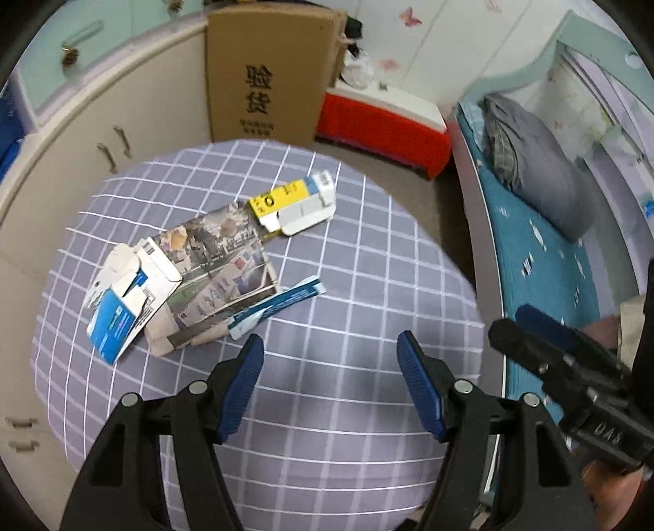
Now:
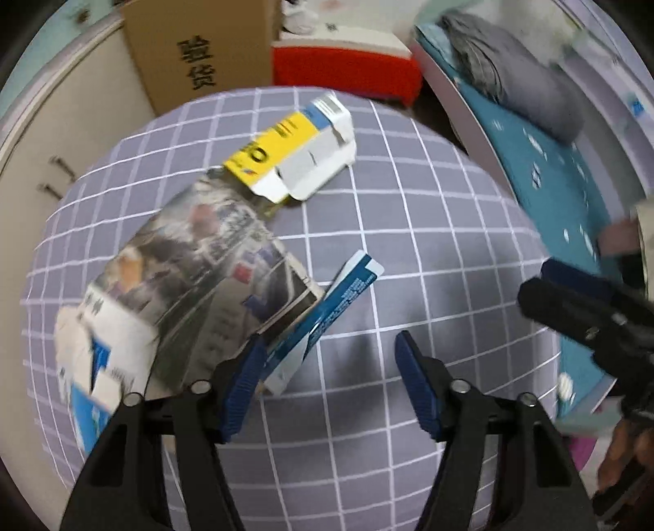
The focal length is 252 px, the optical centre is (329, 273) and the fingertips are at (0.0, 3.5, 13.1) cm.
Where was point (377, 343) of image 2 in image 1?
[307, 336]
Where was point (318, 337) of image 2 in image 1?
[269, 315]
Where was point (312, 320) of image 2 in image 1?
[269, 303]
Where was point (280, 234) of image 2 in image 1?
[269, 251]
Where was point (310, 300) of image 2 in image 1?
[272, 292]
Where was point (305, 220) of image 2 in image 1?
[287, 248]
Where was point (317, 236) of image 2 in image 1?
[291, 259]
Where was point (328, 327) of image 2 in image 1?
[278, 312]
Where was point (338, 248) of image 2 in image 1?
[301, 270]
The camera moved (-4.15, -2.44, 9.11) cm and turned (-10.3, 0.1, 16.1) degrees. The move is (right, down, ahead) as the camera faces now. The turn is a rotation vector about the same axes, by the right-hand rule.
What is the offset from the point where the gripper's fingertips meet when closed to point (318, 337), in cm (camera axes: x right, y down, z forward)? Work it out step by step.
Match in image 1: (269, 315)
Lens distortion: small
With the camera's turn undone = (269, 315) rotated by (10.3, -0.1, -16.1) degrees = (277, 285)
Disparity in y = 285 - 337 = -52 px
Pixels from centre = 285 - 273 = 12 px
Depth = (focal length × move down - pixels from centre × move ahead) / disparity = (252 × (-2.44) - 12 × 9.11) / (-52) = (-614.88 - 109.32) / (-52) = -724.2 / (-52) = 13.9 cm
Right of the camera = (x - centre x) × depth / focal length = (318 - 329) × 13.9 / 252 = -0.6 cm
Down from the camera = (y - centre y) × depth / focal length = (337 - 273) × 13.9 / 252 = 3.5 cm
Offset = (right, down, depth) - fingertips = (-0.6, 3.5, 13.9) - (0.0, 3.5, 13.1) = (-0.6, 0.0, 0.8) cm
Would closing now pinch that exact spot? maybe
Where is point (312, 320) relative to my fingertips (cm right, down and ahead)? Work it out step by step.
Match in image 1: (269, 303)
Lens distortion: small
With the camera's turn undone = (269, 303) rotated by (10.3, -0.1, -16.1) degrees = (273, 273)
Disparity in y = 273 - 320 = -47 px
Pixels from centre = 273 - 273 = 0 px
Depth = (focal length × move down - pixels from centre × move ahead) / disparity = (252 × (-2.44) - 0 × 9.11) / (-47) = (-614.88 - 0) / (-47) = -614.88 / (-47) = 13.1 cm
Right of the camera = (x - centre x) × depth / focal length = (312 - 329) × 13.1 / 252 = -0.9 cm
Down from the camera = (y - centre y) × depth / focal length = (320 - 273) × 13.1 / 252 = 2.4 cm
Offset = (right, down, depth) - fingertips = (-0.9, 2.4, 13.1) - (0.0, 3.5, 13.1) = (-0.9, -1.1, 0.0) cm
Would closing now pinch that exact spot? yes
